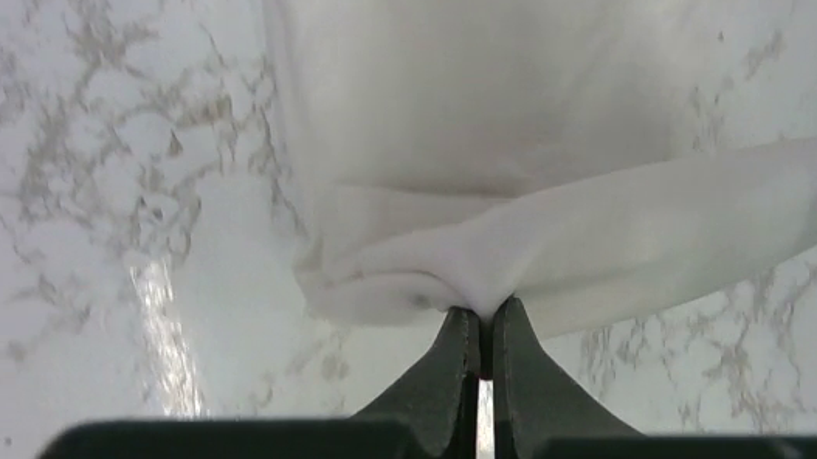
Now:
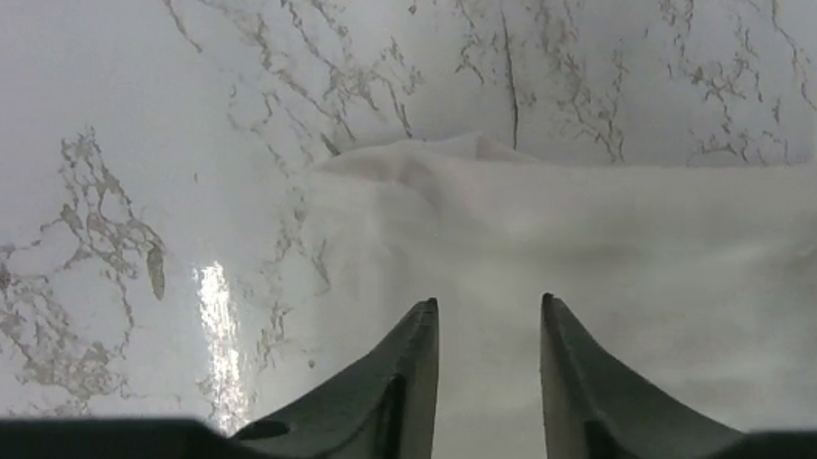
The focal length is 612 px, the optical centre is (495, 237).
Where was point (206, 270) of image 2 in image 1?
out of view
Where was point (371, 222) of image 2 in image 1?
out of view
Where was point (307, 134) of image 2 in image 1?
out of view
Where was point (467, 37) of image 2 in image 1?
out of view
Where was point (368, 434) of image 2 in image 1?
on the gripper
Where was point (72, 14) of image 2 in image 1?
out of view
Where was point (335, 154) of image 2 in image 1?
out of view
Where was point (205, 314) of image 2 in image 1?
out of view
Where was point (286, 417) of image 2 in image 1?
on the gripper
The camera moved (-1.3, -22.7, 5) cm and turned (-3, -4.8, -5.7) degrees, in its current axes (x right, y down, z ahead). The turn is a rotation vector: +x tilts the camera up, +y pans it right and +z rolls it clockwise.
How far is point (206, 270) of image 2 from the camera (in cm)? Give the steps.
Same point in image 1: out of view, so can't triangulate
Estimated depth ≈ 21.9 cm
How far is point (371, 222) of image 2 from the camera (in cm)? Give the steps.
Same point in image 1: out of view, so can't triangulate
Estimated depth ≈ 23.0 cm
